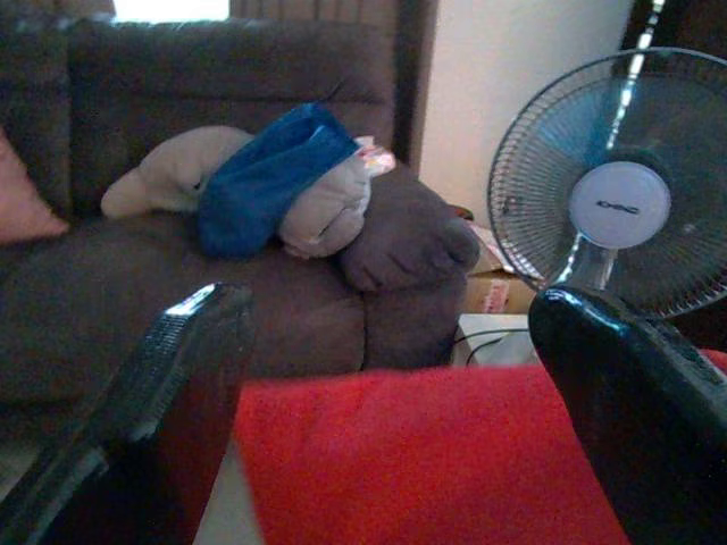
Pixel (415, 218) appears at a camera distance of 91.5 centimetres.
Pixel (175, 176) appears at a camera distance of 104.4 centimetres.
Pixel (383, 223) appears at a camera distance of 92.4 centimetres.
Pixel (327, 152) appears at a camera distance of 92.0 centimetres.
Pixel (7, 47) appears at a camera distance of 106.2 centimetres.
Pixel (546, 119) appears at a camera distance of 58.9 centimetres.
